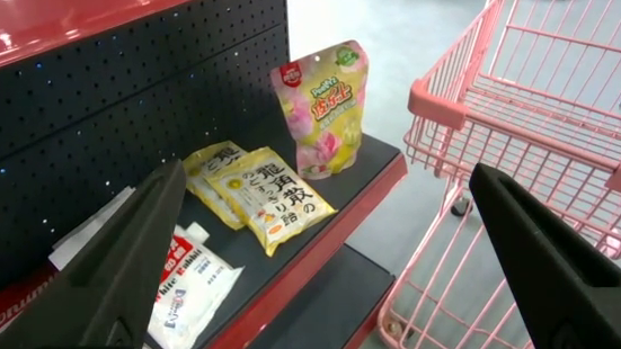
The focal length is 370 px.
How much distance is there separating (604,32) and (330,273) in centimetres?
249.5

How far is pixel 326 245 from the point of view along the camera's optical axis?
22.29 inches

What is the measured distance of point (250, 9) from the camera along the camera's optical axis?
65.3cm

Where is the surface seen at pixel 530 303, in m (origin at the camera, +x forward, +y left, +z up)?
(0.098, -0.058, -0.034)

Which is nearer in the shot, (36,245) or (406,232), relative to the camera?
(36,245)

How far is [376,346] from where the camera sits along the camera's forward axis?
892mm

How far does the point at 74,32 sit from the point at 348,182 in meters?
0.493

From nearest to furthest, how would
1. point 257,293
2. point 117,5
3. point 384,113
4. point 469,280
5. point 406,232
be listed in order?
1. point 117,5
2. point 257,293
3. point 469,280
4. point 406,232
5. point 384,113

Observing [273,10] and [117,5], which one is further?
[273,10]

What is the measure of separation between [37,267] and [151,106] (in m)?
0.288

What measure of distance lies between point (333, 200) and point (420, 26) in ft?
6.886

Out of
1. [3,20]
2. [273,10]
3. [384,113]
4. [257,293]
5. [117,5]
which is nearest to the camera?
[3,20]

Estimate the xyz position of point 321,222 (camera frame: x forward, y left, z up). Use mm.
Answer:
(567, -18, -75)

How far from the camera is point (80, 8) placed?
17.8 cm

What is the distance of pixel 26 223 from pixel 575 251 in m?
0.611

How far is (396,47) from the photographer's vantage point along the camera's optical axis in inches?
83.97

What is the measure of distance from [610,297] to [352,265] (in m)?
0.878

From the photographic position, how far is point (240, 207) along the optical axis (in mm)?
561

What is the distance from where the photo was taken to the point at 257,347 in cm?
78.3

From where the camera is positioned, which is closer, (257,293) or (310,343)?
(257,293)

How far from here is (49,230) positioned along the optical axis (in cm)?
52.3

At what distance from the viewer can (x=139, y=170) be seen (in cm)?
60.4

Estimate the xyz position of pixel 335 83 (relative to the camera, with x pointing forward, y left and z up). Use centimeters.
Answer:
(58.5, -3.9, 14.0)
